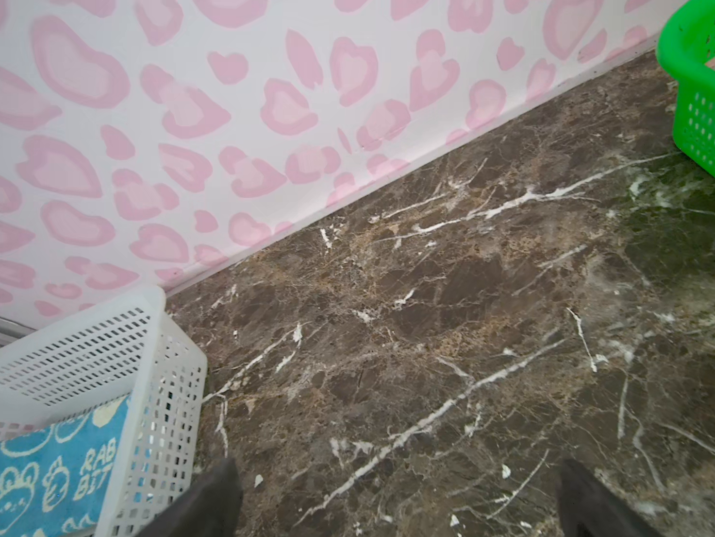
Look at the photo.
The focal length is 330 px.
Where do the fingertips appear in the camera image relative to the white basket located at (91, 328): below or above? below
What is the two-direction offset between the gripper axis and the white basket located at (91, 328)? left 33.8 centimetres; down 11.3 centimetres
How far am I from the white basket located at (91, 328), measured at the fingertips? 43.8 centimetres
